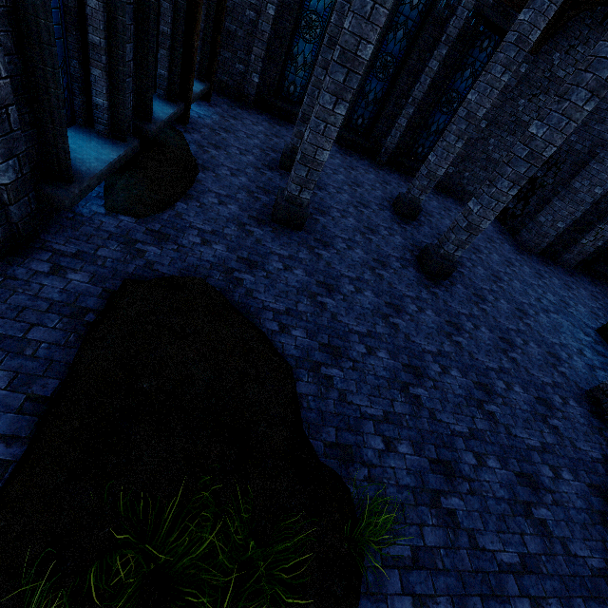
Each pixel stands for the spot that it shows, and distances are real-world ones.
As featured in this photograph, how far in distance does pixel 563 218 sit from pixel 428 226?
6.03 metres

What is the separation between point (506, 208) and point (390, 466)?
596 inches

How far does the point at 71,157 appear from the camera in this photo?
441cm

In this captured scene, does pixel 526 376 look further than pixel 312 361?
Yes

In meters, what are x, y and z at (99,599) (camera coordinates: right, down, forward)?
(-1.36, 1.97, 2.03)

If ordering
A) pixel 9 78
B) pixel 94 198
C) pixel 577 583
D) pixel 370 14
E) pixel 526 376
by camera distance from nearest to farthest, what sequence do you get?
1. pixel 9 78
2. pixel 577 583
3. pixel 370 14
4. pixel 94 198
5. pixel 526 376

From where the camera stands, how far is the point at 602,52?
4.89 meters

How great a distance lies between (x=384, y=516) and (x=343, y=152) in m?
12.8

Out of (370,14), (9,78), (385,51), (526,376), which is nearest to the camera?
(9,78)

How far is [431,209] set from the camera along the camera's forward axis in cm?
1179

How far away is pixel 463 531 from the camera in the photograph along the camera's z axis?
3.50m

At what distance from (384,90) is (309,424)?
13229 mm

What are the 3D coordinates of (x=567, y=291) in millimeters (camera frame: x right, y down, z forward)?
(9742, -474, 11234)

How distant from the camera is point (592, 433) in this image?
5750mm

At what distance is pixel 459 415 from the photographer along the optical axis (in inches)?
187

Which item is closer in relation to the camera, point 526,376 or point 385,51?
point 526,376

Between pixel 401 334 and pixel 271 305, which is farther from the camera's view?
pixel 401 334

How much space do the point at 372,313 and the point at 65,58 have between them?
20.0ft

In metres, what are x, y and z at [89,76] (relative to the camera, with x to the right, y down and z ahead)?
(-3.27, -3.47, 4.64)

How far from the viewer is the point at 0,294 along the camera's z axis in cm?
335

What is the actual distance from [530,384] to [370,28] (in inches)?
272

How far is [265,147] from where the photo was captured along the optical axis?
31.3 ft

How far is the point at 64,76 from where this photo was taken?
14.4 feet
